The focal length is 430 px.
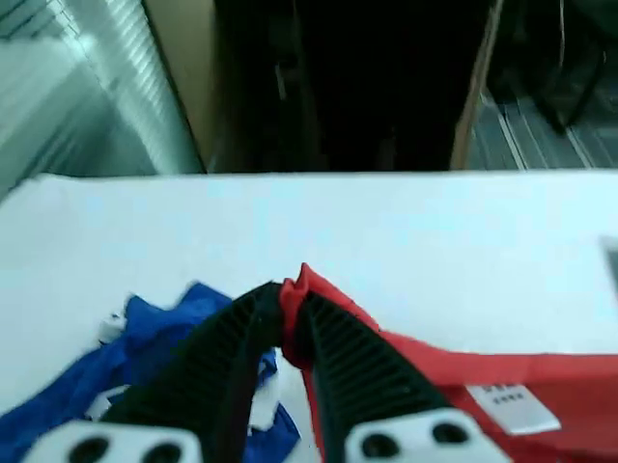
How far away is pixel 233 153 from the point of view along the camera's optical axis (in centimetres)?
176.4

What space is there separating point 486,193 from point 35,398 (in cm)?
57.1

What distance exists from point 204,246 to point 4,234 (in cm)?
28.9

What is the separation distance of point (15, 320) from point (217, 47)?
1311 mm

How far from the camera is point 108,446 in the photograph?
0.07 metres

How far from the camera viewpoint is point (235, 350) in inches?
4.00

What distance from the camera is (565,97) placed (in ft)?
6.34

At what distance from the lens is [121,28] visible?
102.5 centimetres

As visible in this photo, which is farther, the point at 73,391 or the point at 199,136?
the point at 199,136

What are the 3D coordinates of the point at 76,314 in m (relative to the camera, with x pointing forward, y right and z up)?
(0.497, -0.263, -0.094)

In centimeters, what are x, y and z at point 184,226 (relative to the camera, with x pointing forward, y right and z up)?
(58.9, -16.8, 0.8)

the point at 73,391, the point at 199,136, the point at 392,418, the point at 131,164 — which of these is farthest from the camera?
the point at 199,136

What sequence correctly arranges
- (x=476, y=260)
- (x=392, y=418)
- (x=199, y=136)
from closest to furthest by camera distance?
(x=392, y=418) < (x=476, y=260) < (x=199, y=136)

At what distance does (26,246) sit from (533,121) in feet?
6.48

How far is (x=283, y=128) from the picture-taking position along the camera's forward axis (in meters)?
2.09

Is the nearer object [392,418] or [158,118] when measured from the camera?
[392,418]

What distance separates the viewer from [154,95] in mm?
1178

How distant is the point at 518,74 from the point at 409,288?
182.6 cm

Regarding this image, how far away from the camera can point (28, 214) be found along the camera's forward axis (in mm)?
629

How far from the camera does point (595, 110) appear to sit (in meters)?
1.93

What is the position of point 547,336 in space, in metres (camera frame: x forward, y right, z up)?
(0.441, 0.239, -0.105)

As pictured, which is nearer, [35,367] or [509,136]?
[35,367]

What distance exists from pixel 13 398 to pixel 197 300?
0.20 m
